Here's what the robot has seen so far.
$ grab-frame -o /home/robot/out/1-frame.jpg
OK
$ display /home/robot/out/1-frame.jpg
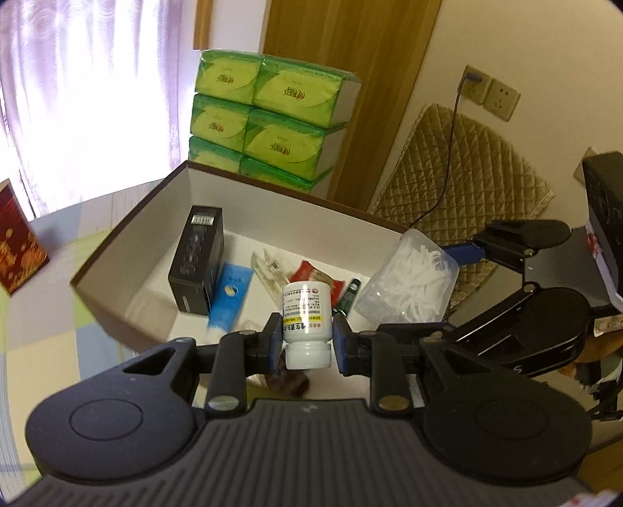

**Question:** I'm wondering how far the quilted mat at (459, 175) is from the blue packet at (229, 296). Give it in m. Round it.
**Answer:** The straight-line distance between the blue packet at (229, 296) and the quilted mat at (459, 175) is 0.61 metres.

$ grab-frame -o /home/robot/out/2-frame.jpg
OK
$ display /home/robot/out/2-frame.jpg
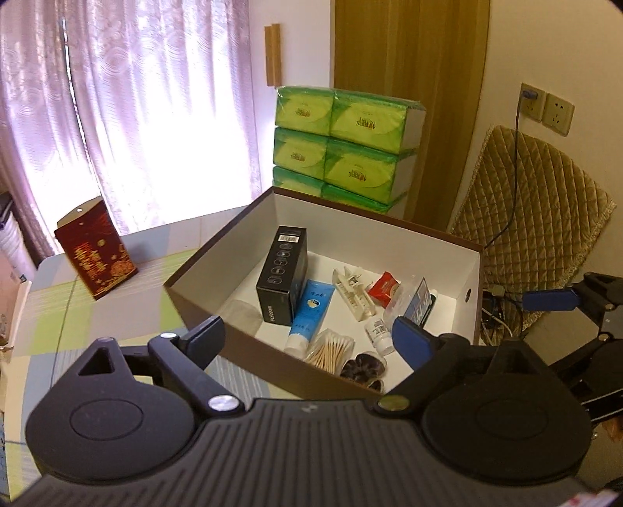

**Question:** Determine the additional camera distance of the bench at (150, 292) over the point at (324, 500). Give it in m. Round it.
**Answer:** From the camera, the bench at (150, 292) is more distant than the point at (324, 500) by 0.40 metres.

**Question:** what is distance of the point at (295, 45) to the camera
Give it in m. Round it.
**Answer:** The z-distance from the camera to the point at (295, 45) is 0.62 metres.

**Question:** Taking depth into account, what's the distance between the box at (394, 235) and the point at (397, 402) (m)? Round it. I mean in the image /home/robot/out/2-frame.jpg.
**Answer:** distance from the box at (394, 235) to the point at (397, 402) is roughly 0.36 metres

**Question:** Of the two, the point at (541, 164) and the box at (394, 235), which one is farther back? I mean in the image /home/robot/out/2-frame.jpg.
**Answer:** Between the point at (541, 164) and the box at (394, 235), the object deeper in the scene is the point at (541, 164).

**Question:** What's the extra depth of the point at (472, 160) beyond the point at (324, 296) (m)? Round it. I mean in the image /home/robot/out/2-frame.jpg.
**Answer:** The depth gap between the point at (324, 296) and the farther point at (472, 160) is 0.36 metres.

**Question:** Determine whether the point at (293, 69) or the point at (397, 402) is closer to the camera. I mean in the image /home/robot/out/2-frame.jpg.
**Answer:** Of the point at (397, 402) and the point at (293, 69), the one nearer the lens is the point at (397, 402).

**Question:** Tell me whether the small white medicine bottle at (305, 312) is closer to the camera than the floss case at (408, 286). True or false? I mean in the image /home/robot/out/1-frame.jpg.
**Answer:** True

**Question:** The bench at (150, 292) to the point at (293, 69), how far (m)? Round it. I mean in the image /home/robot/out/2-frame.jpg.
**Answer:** Going straight from the bench at (150, 292) to the point at (293, 69) covers 0.65 metres.

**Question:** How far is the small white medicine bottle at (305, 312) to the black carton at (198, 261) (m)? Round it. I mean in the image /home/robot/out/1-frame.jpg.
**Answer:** The segment joining the small white medicine bottle at (305, 312) and the black carton at (198, 261) has a length of 0.20 metres.

